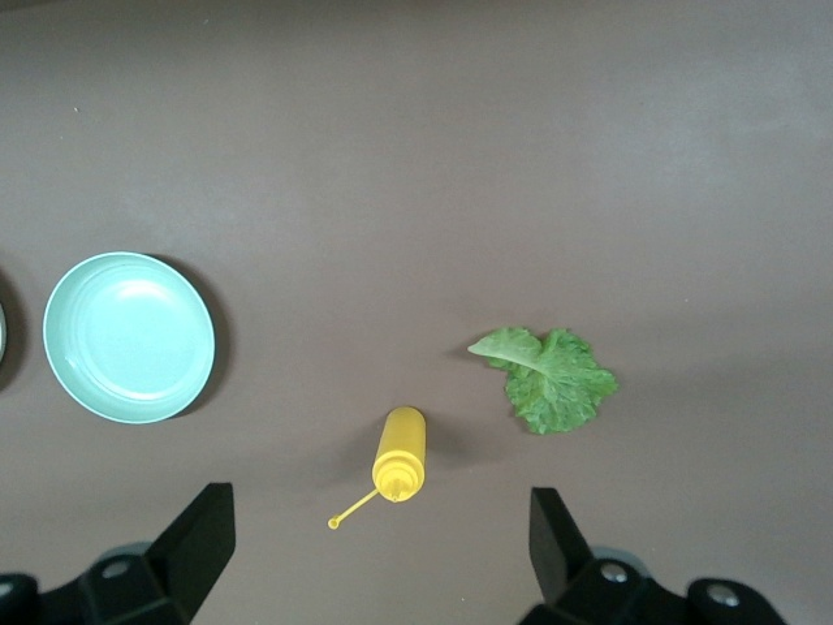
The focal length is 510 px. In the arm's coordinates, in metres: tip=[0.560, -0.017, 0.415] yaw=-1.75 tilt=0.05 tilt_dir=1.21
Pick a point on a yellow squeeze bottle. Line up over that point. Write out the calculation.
Yellow squeeze bottle: pixel (400, 456)
Spot straight below the gripper: (425, 328)
Gap right in the image ≈ -0.019 m
Gap up in the image ≈ -0.098 m
Image right, in the arm's axes = (cos(yaw), sin(yaw)) = (cos(-1.75), sin(-1.75)) = (-0.178, -0.984)
Image up, in the arm's axes = (-sin(yaw), cos(yaw)) = (0.984, -0.178)
Move = gap right × image right + gap up × image up = -0.019 × (-0.178, -0.984) + (-0.098) × (0.984, -0.178) = (-0.093, 0.036) m
Target = tip + move = (0.560, -0.017) + (-0.093, 0.036) = (0.467, 0.019) m
Length of the move = √((-0.093)² + 0.036²) = 0.100 m
Already lined up (within 0.02 m)? 0.100 ≥ 0.02, so no
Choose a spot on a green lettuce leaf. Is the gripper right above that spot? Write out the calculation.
Green lettuce leaf: pixel (556, 384)
Spot straight below the gripper: (425, 328)
Gap right in the image ≈ 0.146 m
Gap up in the image ≈ -0.062 m
Image right, in the arm's axes = (cos(yaw), sin(yaw)) = (cos(-1.75), sin(-1.75)) = (-0.178, -0.984)
Image up, in the arm's axes = (-sin(yaw), cos(yaw)) = (0.984, -0.178)
Move = gap right × image right + gap up × image up = 0.146 × (-0.178, -0.984) + (-0.062) × (0.984, -0.178) = (-0.087, -0.133) m
Target = tip + move = (0.560, -0.017) + (-0.087, -0.133) = (0.473, -0.150) m
Length of the move = √((-0.087)² + (-0.133)²) = 0.159 m
Lined up (within 0.02 m)? 0.159 ≥ 0.02, so no
